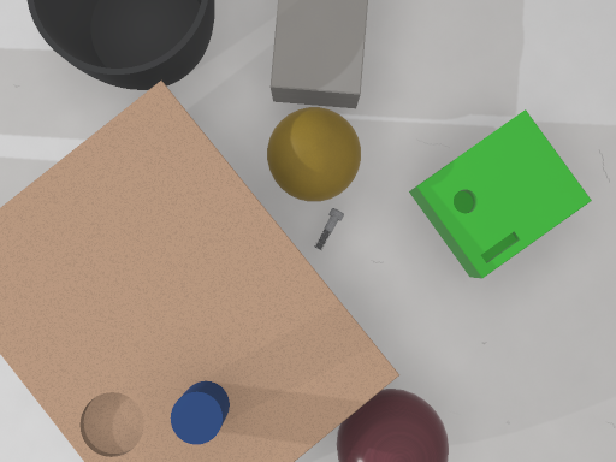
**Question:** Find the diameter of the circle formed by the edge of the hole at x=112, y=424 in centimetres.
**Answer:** 3

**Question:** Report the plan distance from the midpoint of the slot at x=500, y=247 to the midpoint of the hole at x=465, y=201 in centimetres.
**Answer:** 4

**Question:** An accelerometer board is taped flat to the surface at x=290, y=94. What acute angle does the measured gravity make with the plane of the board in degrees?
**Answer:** 1

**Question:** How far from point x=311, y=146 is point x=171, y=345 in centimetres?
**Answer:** 14

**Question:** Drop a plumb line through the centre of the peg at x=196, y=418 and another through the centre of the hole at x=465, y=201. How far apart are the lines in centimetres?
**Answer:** 19

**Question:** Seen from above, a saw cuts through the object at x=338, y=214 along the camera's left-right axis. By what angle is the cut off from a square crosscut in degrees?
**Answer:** 27

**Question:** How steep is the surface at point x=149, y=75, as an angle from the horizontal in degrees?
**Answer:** 89

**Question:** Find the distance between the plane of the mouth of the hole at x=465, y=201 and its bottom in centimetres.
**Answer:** 1

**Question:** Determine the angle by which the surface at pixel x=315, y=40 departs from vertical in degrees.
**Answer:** 90

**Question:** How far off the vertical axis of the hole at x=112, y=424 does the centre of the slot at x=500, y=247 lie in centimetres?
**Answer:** 24

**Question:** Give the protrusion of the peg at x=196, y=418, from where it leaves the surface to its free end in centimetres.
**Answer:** 3

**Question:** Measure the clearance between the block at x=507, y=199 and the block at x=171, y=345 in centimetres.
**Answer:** 8

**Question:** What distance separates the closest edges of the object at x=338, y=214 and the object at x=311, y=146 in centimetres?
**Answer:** 1

